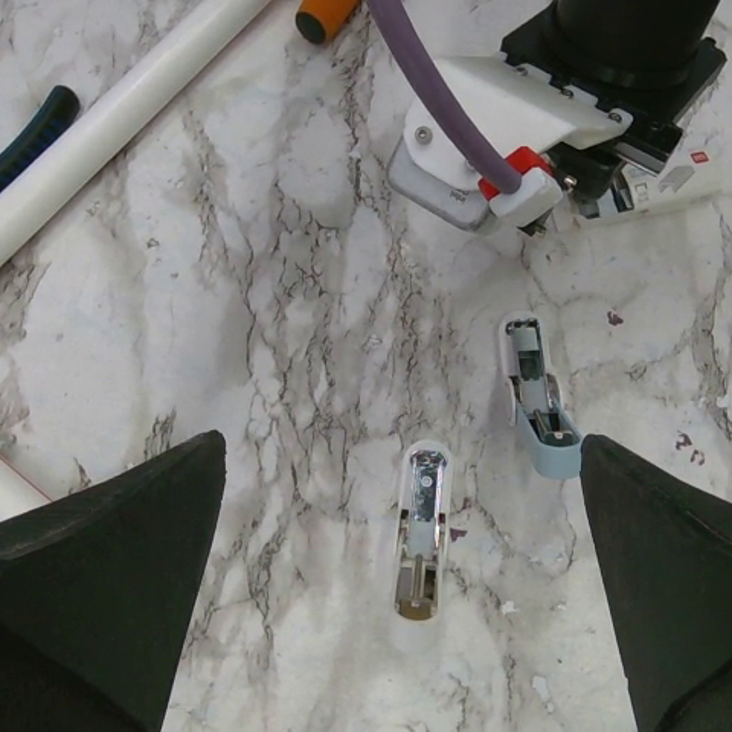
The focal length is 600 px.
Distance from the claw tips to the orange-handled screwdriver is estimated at 32.8 cm.
